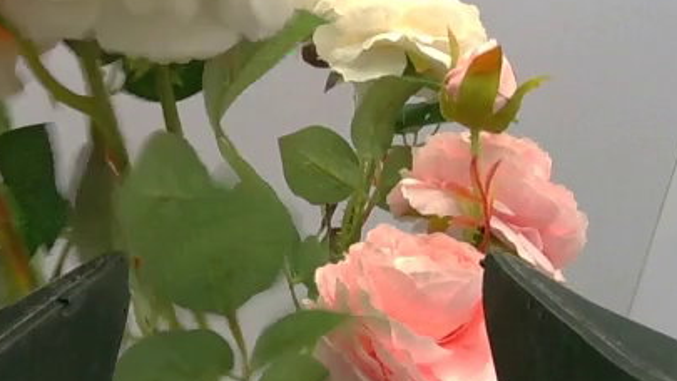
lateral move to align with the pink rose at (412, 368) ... 3 centimeters to the right
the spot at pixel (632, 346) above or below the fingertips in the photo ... below
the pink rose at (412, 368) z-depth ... 19 centimeters
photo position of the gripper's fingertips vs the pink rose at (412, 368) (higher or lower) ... higher
